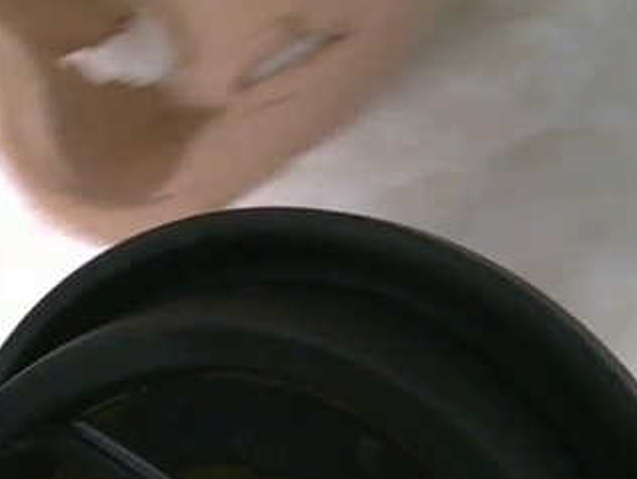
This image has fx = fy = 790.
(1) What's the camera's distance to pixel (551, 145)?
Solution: 6.9 inches
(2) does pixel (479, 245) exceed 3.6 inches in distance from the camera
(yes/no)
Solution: Yes
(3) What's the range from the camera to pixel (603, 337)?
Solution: 6.9 inches
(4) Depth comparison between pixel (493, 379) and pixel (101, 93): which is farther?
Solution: Pixel (101, 93)
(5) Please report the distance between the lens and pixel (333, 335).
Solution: 2.6 inches
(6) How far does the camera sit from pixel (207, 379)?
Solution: 2.7 inches
